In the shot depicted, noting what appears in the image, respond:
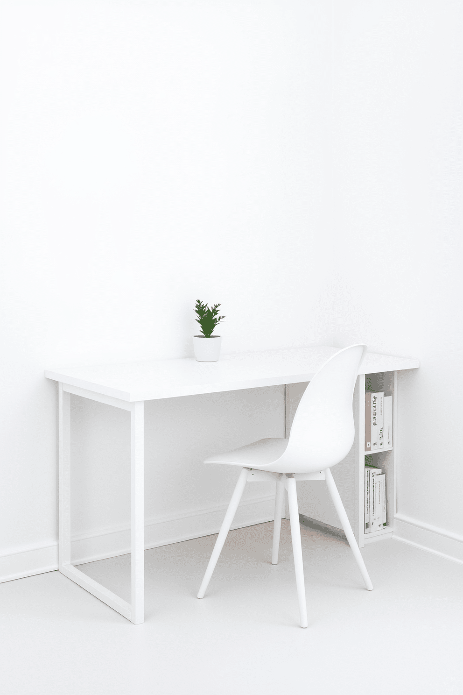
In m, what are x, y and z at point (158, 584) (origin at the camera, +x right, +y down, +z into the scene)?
(-0.24, 0.78, 2.30)

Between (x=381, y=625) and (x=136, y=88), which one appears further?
(x=136, y=88)

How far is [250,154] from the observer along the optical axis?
2.79 meters

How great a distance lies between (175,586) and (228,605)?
0.72 ft

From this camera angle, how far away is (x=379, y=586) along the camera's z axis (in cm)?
229

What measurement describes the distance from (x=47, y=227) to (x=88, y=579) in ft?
3.81

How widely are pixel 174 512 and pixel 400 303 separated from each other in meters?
1.20

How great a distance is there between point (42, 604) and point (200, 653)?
58 centimetres

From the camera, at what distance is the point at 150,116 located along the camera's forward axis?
2.51 metres

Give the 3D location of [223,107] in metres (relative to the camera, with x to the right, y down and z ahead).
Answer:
(-0.03, -0.92, 2.69)

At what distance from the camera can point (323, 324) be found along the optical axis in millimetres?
3076

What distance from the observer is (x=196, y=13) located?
2.58m

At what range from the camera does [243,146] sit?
2764 mm

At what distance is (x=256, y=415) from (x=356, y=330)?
56 centimetres

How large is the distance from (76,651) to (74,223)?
1335mm

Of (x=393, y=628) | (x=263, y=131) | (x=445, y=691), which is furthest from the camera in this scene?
(x=263, y=131)

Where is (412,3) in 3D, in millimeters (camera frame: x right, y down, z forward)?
(671, -1271, 2590)

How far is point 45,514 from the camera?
241 cm

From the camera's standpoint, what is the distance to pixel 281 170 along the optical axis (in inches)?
114

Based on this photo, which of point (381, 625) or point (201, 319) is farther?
point (201, 319)

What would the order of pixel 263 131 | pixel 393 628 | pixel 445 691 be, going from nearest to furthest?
1. pixel 445 691
2. pixel 393 628
3. pixel 263 131

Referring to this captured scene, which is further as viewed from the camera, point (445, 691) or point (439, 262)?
point (439, 262)

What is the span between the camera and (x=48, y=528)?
2.41 metres
